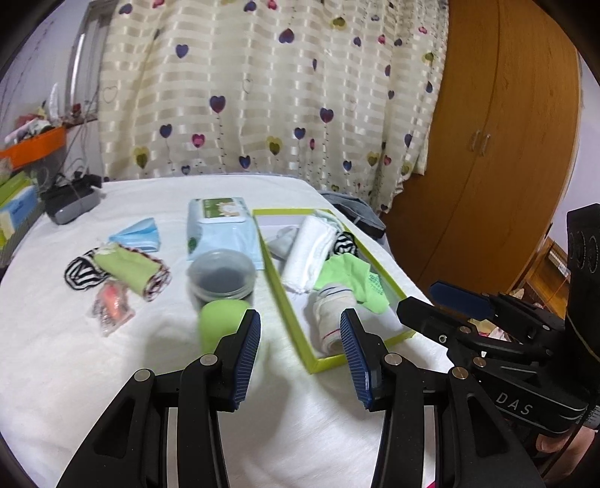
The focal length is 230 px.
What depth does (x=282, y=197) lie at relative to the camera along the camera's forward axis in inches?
20.94

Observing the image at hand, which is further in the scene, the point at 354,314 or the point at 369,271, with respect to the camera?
the point at 369,271

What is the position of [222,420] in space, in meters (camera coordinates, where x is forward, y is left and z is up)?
(0.153, 0.066, -0.142)

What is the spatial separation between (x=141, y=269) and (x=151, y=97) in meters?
0.59

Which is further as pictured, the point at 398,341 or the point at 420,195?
the point at 420,195

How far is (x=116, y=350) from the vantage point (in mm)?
170

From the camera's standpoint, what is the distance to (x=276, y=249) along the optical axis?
0.32 metres

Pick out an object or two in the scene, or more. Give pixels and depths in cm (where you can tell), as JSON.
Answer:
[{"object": "lime-green box", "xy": [296, 326], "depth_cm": 22.7}, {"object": "green plastic bottle", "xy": [219, 323], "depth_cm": 17.2}, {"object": "white-covered table", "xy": [75, 375]}, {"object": "blue face mask", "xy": [137, 235], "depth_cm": 28.3}, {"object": "heart-print curtain", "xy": [263, 93], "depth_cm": 63.0}]

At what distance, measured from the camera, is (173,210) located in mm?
402

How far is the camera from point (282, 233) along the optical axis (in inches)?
12.80

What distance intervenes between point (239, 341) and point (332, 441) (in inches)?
6.01

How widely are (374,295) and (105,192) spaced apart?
635 millimetres

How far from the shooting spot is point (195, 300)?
0.826 ft

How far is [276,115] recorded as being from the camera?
0.71 metres

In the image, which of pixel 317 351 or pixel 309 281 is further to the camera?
pixel 309 281

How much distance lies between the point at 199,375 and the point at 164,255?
0.29m

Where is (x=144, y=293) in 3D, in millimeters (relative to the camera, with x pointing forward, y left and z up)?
(215, 175, -44)

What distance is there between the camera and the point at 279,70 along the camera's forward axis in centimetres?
59.2
